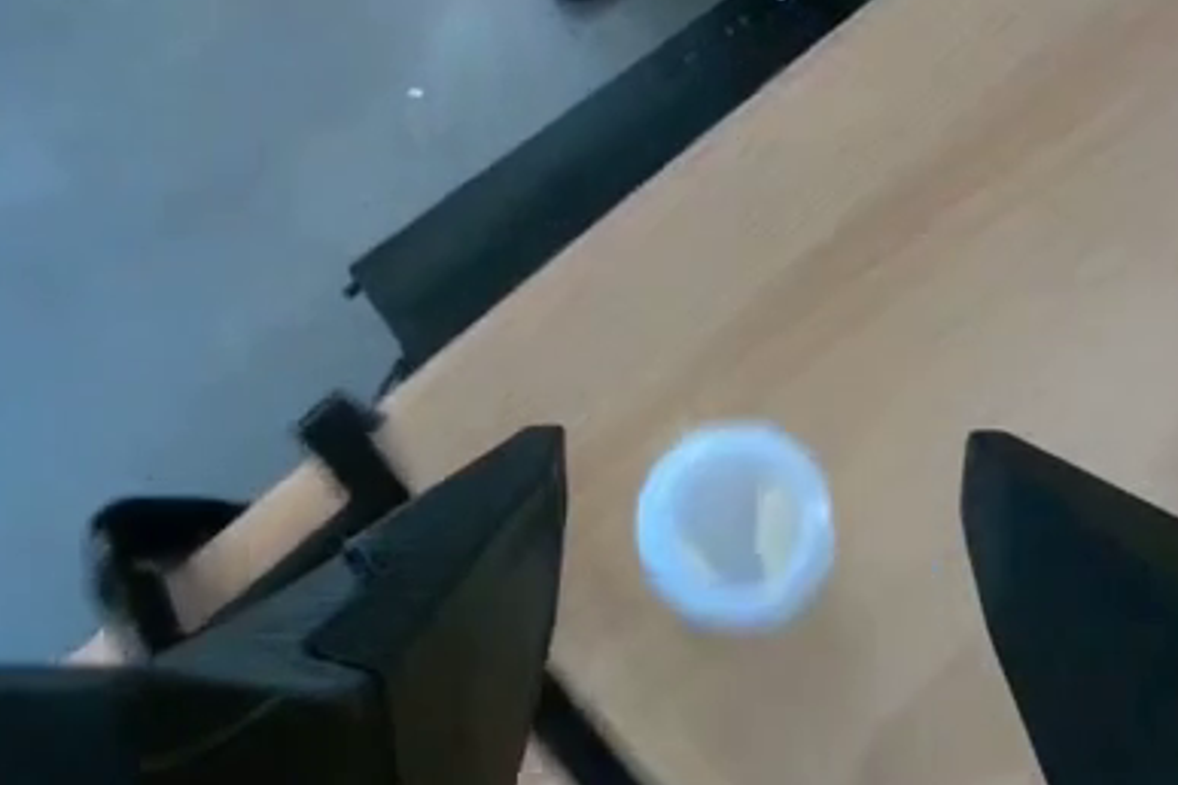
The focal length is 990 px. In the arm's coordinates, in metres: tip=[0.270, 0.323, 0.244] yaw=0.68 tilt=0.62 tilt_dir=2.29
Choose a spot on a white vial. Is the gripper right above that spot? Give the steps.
White vial: pixel (732, 515)
Where the gripper would land: (756, 528)
Offset right in the picture ~ -0.005 m
Offset up in the picture ~ 0.003 m
Picture right, in the arm's axes = (cos(yaw), sin(yaw)) = (cos(0.68), sin(0.68)) = (0.778, 0.629)
Picture up, in the arm's axes = (-sin(yaw), cos(yaw)) = (-0.629, 0.778)
Move = offset right * picture right + offset up * picture up = -0.005 * (0.778, 0.629) + 0.003 * (-0.629, 0.778) = (-0.006, -0.001) m
Target = tip + move = (0.270, 0.323) + (-0.006, -0.001) = (0.264, 0.322) m
Length of the move = sqrt((-0.006)**2 + (-0.001)**2) = 0.006 m
Lined up (within 0.02 m)? 0.006 < 0.02, so yes
